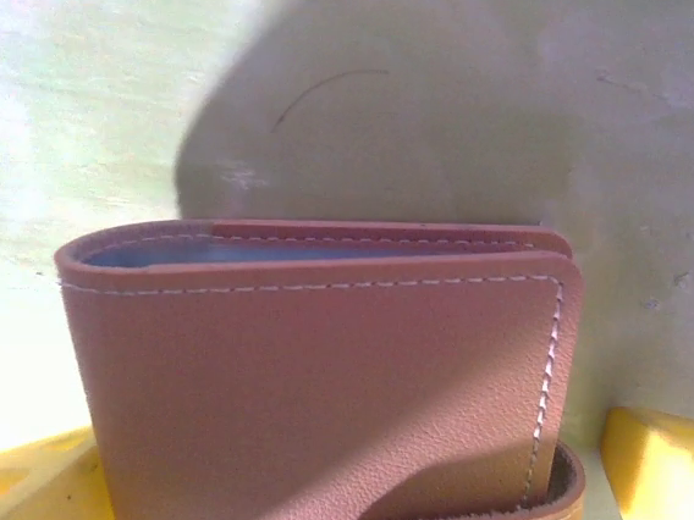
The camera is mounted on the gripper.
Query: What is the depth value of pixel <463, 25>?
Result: Approx. 6.8 centimetres.
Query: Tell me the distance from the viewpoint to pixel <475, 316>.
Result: Approx. 6.4 centimetres.
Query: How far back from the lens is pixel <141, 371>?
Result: Approx. 6.3 centimetres.
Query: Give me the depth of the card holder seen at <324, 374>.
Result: Approx. 6.5 centimetres.
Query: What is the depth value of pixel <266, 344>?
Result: Approx. 6.3 centimetres.
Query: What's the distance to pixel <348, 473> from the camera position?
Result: Approx. 7.0 centimetres.
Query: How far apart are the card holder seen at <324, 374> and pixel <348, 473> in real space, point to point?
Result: Approx. 1.7 centimetres.
